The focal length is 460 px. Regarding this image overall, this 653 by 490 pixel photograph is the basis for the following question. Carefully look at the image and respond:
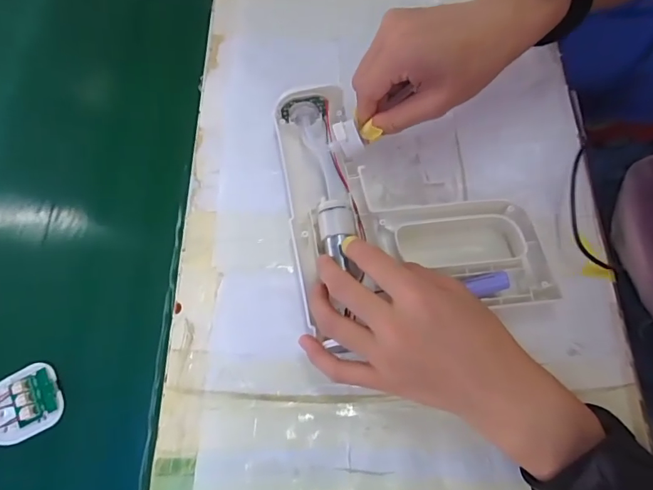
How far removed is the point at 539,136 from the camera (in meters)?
0.406

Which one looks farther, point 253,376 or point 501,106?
point 501,106

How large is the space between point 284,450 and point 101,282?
0.771 feet

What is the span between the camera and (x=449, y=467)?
1.002 feet

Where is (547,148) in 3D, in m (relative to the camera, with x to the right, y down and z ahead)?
(0.195, -0.085, 0.401)

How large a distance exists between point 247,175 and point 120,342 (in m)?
0.191

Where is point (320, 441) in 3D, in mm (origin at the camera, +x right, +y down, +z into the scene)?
(-4, 136, 315)

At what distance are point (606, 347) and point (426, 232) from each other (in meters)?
0.159

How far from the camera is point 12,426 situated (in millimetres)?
330

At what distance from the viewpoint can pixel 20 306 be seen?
38.6cm

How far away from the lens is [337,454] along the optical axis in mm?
311

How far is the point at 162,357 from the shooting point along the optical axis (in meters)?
0.350

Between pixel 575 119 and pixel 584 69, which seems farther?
pixel 584 69

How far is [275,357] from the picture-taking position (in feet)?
1.107

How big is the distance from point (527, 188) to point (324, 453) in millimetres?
273

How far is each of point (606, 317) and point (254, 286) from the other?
27.4 centimetres

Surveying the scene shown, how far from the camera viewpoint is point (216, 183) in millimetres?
388

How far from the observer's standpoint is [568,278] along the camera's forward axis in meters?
0.361

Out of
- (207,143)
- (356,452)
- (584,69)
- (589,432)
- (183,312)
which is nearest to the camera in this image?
(589,432)

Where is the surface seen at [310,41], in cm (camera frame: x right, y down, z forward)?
(-1.6, -20.4, 45.6)

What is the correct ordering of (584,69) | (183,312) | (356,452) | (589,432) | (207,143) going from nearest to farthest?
(589,432)
(356,452)
(183,312)
(207,143)
(584,69)

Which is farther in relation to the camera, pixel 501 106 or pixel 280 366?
pixel 501 106

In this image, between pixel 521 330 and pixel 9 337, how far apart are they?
1.348 feet
